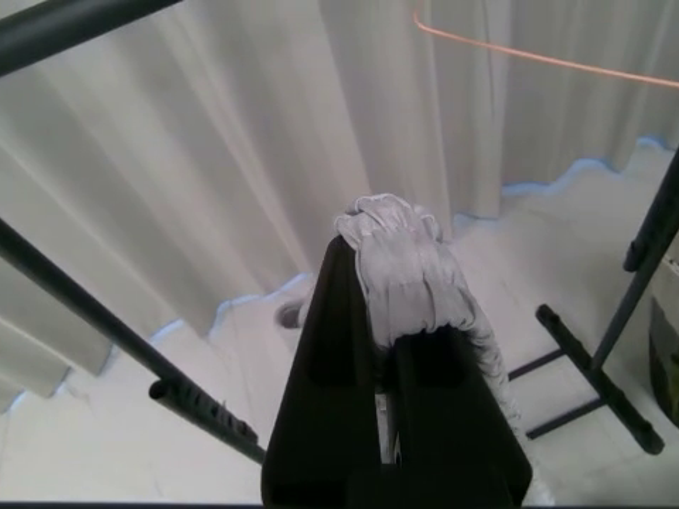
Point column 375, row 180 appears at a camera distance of 1.30 metres.
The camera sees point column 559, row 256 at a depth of 1.37 metres.
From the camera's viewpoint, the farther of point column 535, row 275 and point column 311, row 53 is point column 535, row 275.
